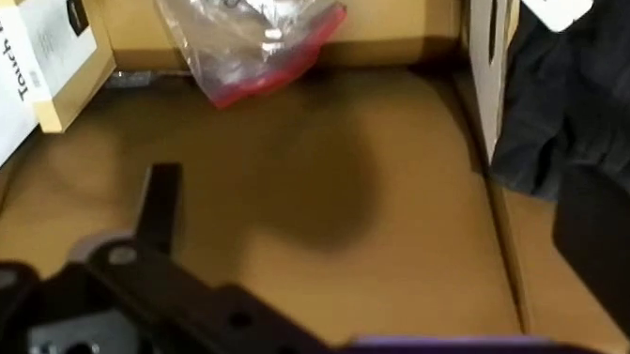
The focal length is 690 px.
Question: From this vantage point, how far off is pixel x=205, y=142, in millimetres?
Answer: 859

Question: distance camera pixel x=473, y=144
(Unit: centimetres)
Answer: 84.4

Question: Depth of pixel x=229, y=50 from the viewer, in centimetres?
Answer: 79.6

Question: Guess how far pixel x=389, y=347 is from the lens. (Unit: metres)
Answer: 0.092

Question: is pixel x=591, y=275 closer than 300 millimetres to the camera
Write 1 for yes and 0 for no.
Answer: 1

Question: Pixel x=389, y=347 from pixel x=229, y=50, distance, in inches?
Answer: 28.9

